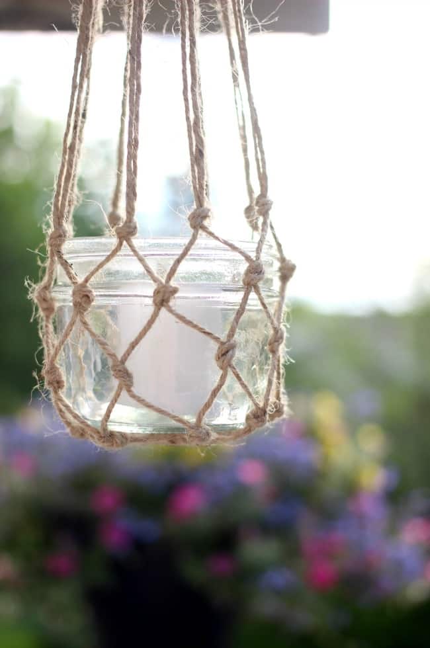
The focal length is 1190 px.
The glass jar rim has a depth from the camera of 474 mm.
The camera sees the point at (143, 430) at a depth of 470 mm.
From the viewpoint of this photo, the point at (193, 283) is 469 mm away.
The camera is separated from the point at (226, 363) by 454 mm.
